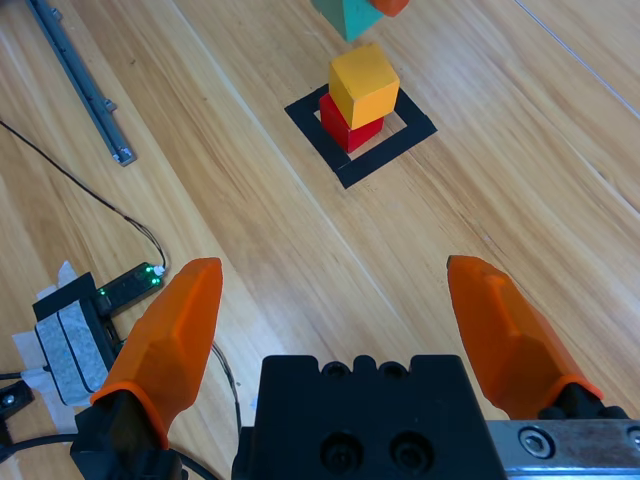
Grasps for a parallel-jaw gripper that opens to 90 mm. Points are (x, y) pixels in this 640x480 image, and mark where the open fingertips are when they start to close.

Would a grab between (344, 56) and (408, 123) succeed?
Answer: Yes

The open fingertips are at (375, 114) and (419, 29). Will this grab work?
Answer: No

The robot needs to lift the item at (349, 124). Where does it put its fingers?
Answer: [[317, 89], [406, 109]]

